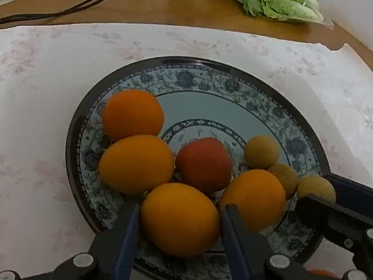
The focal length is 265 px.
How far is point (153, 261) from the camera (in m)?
0.115
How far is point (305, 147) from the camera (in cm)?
18.6
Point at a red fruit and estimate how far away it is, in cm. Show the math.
Position in the image: (203, 165)
Endpoints: (179, 150), (231, 177)
Apparent size = √((231 - 179)² + (177 - 150)²) = 59 px
Actual size ≈ 3.2 cm
Distance = focal length · actual size / apparent size = 265 · 3.2 / 59 = 14.4 cm
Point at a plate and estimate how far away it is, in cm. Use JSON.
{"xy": [189, 72], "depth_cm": 21.1}
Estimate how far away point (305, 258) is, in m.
0.123
